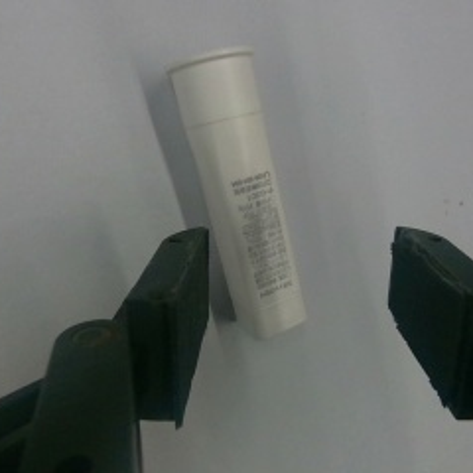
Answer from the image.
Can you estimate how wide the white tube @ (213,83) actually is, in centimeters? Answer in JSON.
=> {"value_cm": 2.2}
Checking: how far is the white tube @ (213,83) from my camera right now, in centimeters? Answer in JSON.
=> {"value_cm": 11.6}
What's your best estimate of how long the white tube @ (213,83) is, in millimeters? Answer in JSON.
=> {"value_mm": 86}
